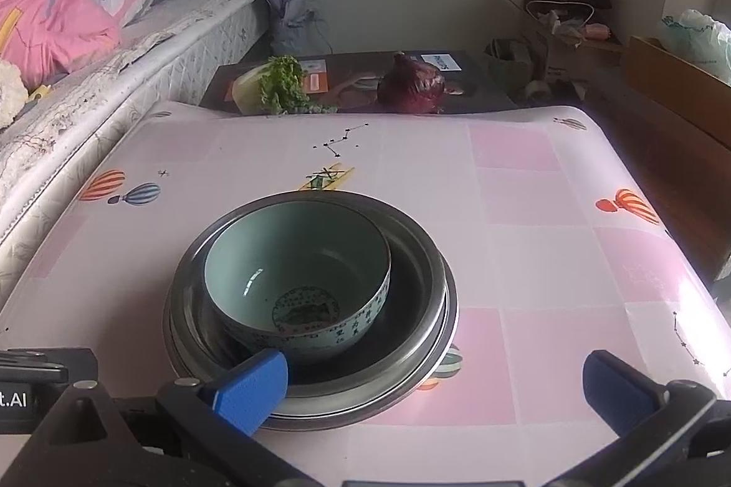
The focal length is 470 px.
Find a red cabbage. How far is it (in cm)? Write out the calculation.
Position in the image: (415, 84)
Endpoints: (381, 78), (442, 98)
Apparent size = √((442 − 381)² + (98 − 78)²) = 64 px
True size ≈ 9.4 cm
Distance = focal length × true size ÷ apparent size = 470 × 9.4 ÷ 64 = 69.0 cm
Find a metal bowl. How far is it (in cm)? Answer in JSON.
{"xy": [421, 277], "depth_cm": 29.4}
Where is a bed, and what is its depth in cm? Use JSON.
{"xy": [87, 76], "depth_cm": 57.4}
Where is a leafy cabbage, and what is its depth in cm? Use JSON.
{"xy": [278, 84], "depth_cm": 61.6}
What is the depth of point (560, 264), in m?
0.38
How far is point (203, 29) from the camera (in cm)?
91.6
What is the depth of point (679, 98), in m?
0.87
